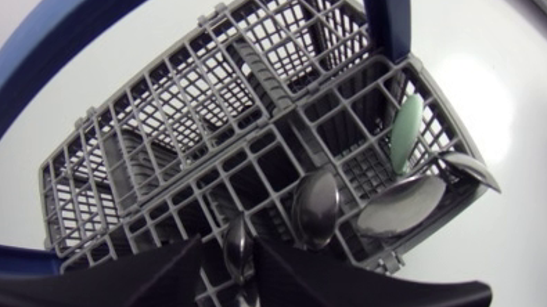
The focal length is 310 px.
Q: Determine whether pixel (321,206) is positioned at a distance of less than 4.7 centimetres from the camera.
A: No
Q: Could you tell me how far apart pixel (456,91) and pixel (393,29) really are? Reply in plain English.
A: The straight-line distance between pixel (456,91) and pixel (393,29) is 16.5 centimetres.
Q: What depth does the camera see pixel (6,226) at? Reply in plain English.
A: In camera coordinates, pixel (6,226) has a depth of 34.6 centimetres.
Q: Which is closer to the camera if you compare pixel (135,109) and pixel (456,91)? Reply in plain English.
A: From the camera's viewpoint, the closer of pixel (135,109) and pixel (456,91) is pixel (135,109).
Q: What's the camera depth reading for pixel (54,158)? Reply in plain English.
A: By my estimate, pixel (54,158) is 17.0 centimetres from the camera.
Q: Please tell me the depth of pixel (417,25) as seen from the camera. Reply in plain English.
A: The distance from the camera to pixel (417,25) is 25.1 centimetres.
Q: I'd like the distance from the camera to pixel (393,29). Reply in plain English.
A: The depth of pixel (393,29) is 10.4 centimetres.
